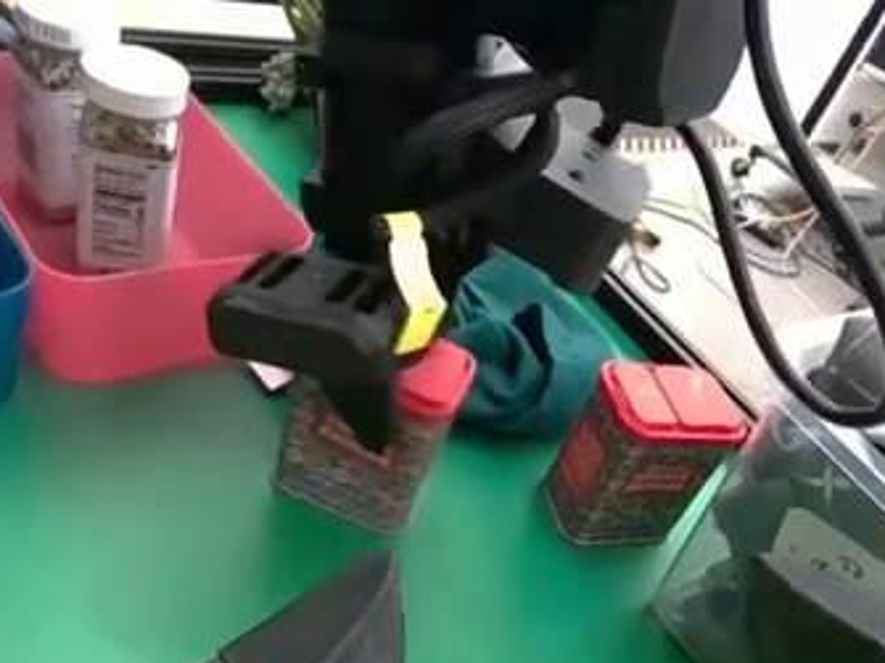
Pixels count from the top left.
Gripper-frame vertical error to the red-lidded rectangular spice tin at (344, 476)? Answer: Down 3.6 in.
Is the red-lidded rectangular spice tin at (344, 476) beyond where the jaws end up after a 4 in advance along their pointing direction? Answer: Yes.
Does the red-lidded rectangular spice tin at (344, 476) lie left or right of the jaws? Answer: Left.
